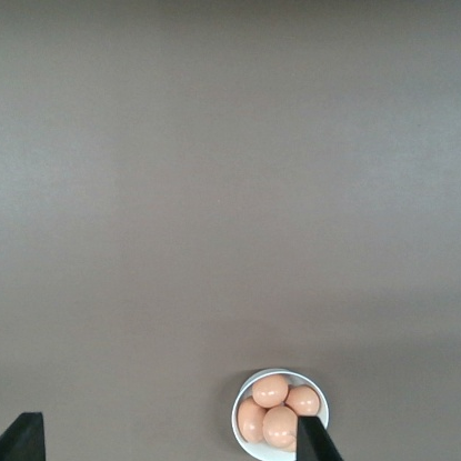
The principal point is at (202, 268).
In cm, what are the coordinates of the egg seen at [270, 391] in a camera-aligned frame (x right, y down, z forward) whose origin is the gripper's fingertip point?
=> [9.2, 8.7, 34.9]
